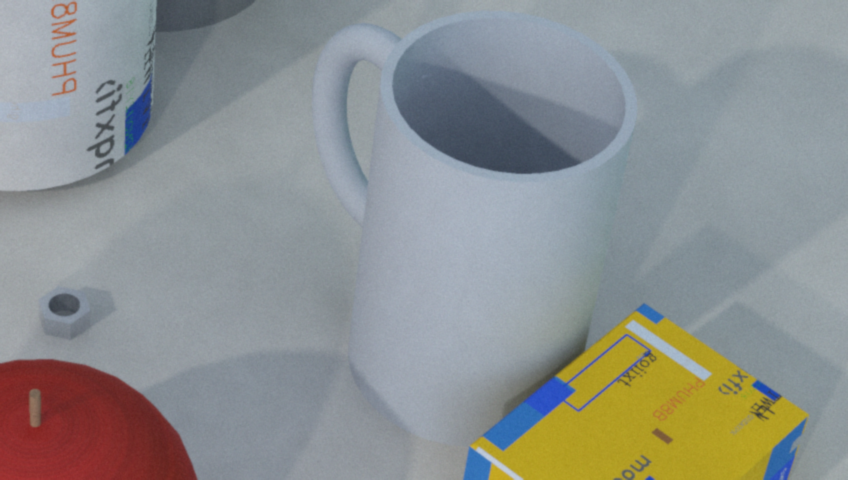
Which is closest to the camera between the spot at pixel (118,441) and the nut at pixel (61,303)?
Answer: The spot at pixel (118,441).
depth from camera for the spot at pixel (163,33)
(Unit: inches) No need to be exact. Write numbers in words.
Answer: Thirty inches.
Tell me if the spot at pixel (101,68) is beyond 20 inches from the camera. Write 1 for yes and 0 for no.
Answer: 1
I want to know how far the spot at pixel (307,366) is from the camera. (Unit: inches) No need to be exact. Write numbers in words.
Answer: Twenty-six inches.
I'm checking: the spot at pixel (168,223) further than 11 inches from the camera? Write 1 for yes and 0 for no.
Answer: 1
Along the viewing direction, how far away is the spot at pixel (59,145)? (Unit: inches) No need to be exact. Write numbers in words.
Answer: Twenty-seven inches.
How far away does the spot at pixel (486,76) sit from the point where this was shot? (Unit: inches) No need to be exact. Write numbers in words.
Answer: Twenty-five inches.
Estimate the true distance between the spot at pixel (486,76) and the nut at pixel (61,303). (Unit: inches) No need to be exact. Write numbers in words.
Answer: Five inches.
